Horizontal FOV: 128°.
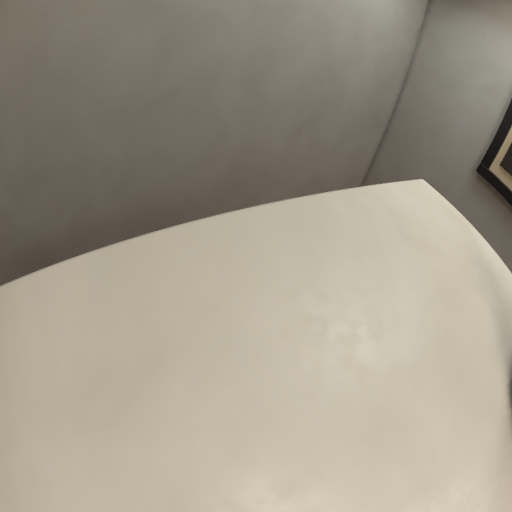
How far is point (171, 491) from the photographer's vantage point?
0.110m

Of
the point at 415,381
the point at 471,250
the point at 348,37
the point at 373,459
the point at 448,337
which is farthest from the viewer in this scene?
the point at 348,37

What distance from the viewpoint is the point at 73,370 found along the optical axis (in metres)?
0.159

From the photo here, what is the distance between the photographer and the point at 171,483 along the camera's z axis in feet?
0.380

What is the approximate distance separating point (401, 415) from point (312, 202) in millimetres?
352

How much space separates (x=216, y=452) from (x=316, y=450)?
9.0cm

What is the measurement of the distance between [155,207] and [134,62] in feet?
2.505

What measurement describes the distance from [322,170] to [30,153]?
180.9cm

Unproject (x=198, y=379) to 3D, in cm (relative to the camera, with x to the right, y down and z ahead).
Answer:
(-5.3, 11.3, 18.6)

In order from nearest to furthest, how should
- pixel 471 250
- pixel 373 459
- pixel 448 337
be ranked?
pixel 373 459, pixel 448 337, pixel 471 250

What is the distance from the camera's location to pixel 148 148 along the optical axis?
0.898 metres

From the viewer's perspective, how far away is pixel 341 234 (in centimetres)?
34.7

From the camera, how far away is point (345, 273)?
11.63 inches

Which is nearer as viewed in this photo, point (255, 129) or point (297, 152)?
point (255, 129)

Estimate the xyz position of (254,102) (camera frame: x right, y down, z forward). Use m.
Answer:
(-0.007, -0.767, 0.972)

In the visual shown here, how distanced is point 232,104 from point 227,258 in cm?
97.9

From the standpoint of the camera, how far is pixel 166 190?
1.121 metres

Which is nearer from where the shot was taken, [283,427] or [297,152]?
[283,427]

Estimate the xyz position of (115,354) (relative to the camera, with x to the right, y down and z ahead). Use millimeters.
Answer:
(-138, 97, 183)

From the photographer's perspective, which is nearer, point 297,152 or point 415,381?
point 415,381

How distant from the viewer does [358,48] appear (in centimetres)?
88.2

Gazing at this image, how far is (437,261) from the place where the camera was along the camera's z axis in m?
0.352

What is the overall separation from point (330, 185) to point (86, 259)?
187.6cm
